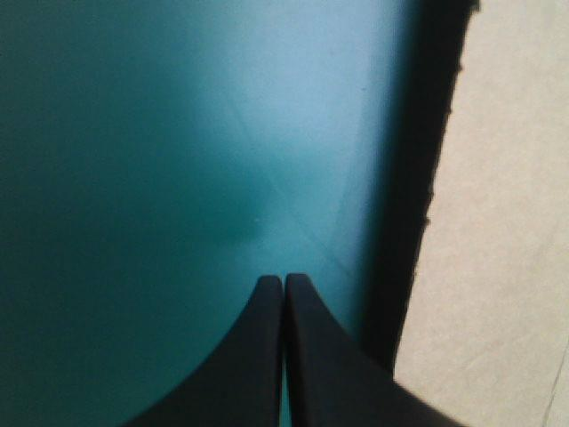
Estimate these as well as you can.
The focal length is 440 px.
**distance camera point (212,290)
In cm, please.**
16.4

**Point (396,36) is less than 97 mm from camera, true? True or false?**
false

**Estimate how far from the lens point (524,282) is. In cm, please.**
18.2

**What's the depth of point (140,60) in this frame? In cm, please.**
13.7

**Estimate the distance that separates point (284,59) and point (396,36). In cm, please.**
4.0

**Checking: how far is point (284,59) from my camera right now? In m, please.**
0.145

